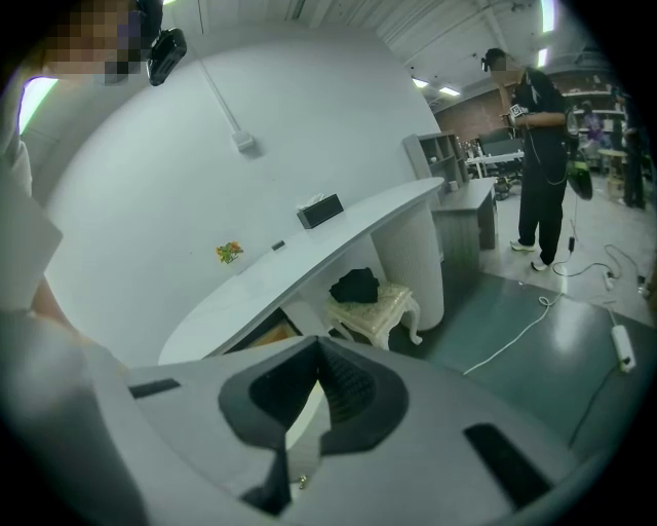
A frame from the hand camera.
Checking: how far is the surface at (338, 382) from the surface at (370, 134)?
127.9 centimetres
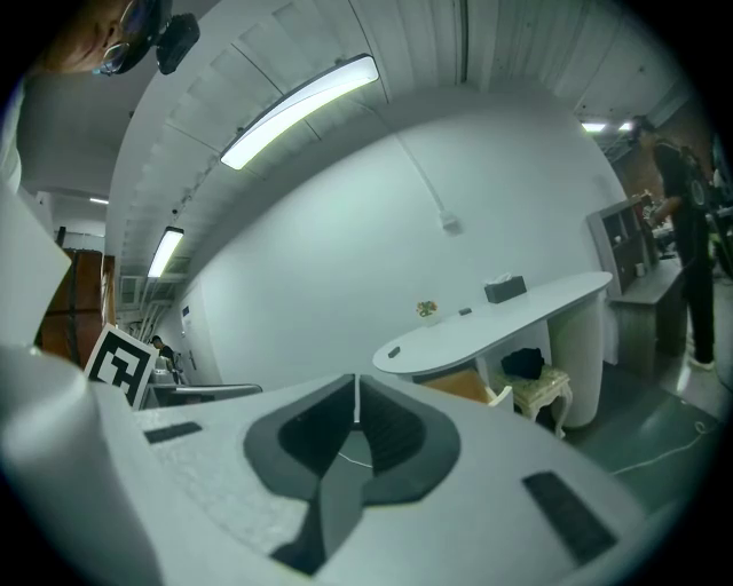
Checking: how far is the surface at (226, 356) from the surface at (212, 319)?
51.9 centimetres
